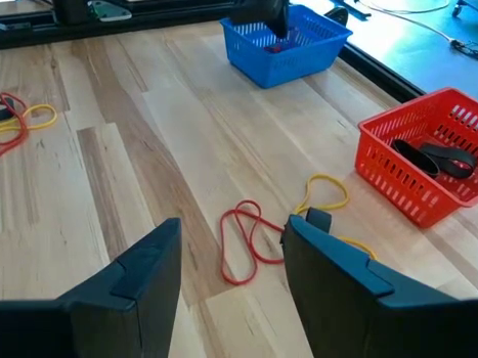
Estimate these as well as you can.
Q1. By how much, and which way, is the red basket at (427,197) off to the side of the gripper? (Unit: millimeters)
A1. 178 millimeters right.

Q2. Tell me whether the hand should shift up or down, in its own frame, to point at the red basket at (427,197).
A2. Down.

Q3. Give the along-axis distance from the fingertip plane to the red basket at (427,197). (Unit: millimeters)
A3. 160 millimeters.

